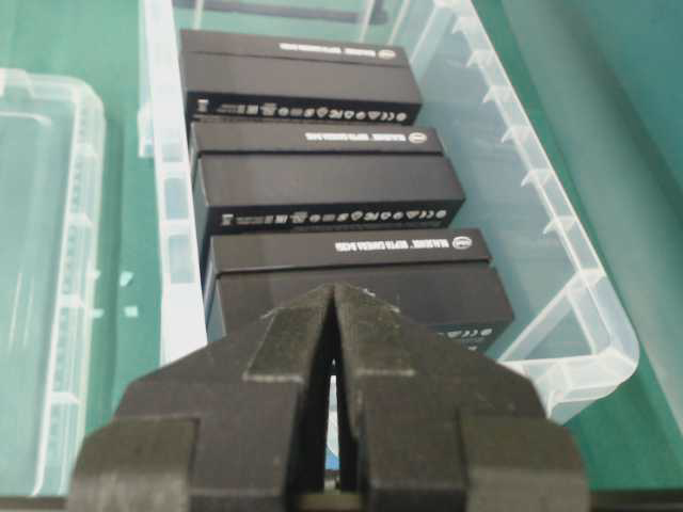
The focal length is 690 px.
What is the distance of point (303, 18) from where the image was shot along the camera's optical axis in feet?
1.526

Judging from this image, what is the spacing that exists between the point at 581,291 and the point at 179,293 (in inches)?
6.88

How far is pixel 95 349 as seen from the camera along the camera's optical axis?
402 millimetres

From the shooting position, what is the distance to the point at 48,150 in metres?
0.472

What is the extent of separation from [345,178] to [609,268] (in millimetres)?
262

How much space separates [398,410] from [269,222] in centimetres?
27.7

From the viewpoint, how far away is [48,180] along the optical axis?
45.8cm

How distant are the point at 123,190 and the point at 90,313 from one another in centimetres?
10.0

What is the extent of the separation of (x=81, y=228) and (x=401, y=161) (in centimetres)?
20.4

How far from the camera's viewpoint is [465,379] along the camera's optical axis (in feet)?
0.291

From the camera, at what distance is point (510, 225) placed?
0.354 metres

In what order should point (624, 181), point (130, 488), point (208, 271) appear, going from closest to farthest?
1. point (130, 488)
2. point (208, 271)
3. point (624, 181)

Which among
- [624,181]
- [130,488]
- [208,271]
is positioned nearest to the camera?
[130,488]

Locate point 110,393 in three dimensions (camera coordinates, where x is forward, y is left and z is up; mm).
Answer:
(389, 127, -71)

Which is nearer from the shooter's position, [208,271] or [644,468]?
[208,271]

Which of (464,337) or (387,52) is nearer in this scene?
(464,337)

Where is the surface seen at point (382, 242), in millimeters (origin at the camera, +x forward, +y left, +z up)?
(344, -22, 11)

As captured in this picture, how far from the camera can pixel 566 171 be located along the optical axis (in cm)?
57.7

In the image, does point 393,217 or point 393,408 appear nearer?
point 393,408

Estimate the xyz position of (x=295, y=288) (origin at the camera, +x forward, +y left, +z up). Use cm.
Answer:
(31.4, 1.9, -1.0)

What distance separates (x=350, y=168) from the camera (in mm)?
370

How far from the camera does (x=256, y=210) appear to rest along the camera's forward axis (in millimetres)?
342

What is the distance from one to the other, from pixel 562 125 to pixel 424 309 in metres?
0.344
